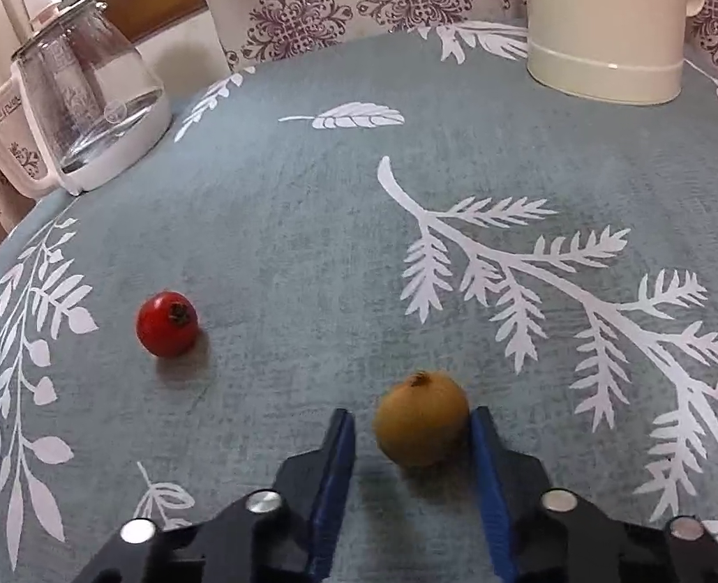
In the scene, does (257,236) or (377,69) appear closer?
(257,236)

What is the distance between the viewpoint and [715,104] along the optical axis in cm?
20.7

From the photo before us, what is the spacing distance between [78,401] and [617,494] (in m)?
0.238

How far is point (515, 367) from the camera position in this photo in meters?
0.133

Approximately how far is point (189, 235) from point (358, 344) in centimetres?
14.4

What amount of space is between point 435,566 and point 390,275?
113 millimetres

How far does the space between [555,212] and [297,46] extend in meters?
0.447

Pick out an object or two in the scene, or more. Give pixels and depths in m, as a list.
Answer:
- small brown round fruit (421, 418): 0.110 m
- blue-grey leaf-print tablecloth (290, 200): 0.234 m

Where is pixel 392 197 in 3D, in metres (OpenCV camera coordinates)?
(0.016, -0.047, 0.209)

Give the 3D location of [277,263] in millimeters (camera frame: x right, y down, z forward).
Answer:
(-39, -14, 203)

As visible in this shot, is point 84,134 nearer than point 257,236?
No

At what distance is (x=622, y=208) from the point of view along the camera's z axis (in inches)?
6.54

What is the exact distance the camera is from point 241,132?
1.064 feet

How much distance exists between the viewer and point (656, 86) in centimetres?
21.8

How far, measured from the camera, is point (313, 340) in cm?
16.7

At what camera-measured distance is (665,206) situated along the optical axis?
0.525ft

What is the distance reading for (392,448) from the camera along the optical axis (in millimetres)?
114

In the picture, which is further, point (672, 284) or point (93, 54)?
point (93, 54)
